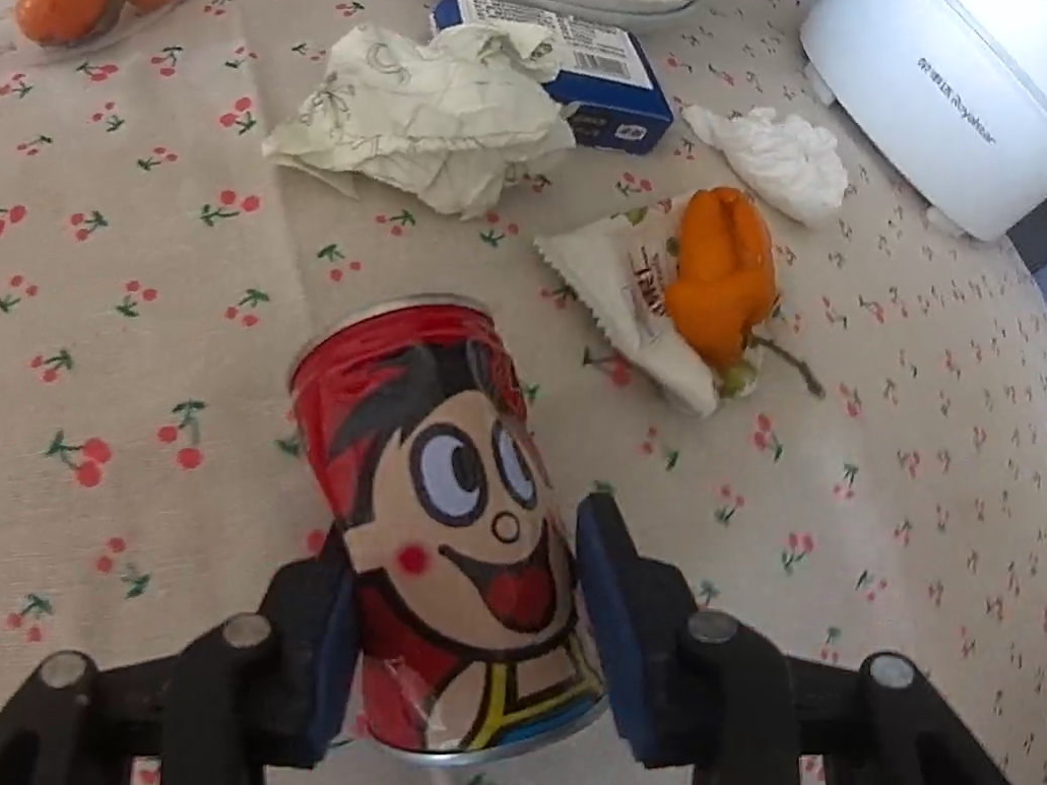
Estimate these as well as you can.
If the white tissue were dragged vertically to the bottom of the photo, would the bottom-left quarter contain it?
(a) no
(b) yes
(a)
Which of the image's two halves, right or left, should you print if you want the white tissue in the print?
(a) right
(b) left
(a)
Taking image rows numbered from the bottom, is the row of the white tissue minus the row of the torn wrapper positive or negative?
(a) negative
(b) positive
(b)
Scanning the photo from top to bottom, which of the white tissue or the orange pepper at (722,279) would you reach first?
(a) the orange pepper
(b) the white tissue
(b)
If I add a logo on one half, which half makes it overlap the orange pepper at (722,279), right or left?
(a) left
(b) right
(b)
